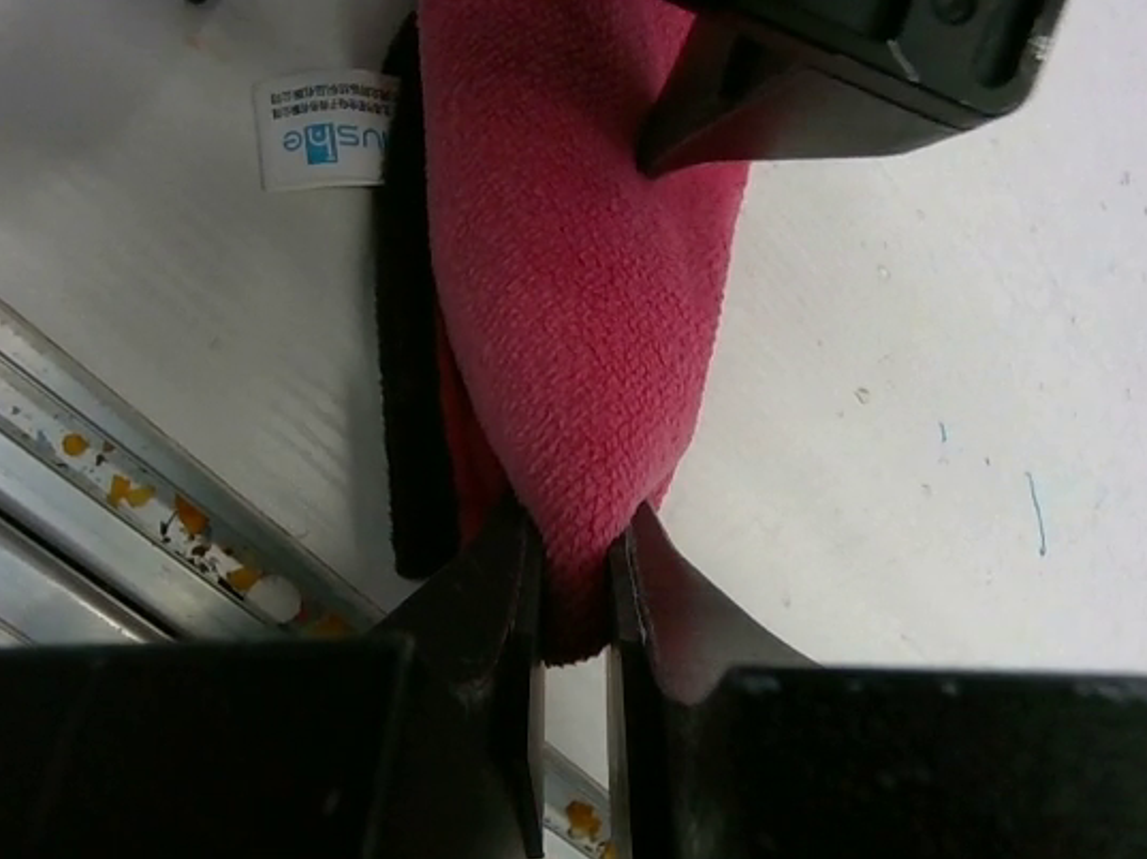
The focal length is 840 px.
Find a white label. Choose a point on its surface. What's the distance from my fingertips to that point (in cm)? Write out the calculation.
Where the fingertips would meet: pixel (577, 501), depth ≈ 14.9 cm
White label: pixel (323, 120), depth ≈ 15.5 cm
Forward = object depth - fingertip depth = 15.5 - 14.9 = 0.6 cm
Right of the fingertips ≈ -4.7 cm
Down from the fingertips ≈ -7.0 cm
Straight-line distance = √(forward² + right² + down²) = √(0.6² + (-4.7)² + (-7.0)²) = 8.5 cm
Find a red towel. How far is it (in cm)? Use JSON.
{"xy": [579, 268], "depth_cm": 13.2}
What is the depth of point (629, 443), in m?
0.13
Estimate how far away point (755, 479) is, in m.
0.19
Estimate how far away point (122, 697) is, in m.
0.03
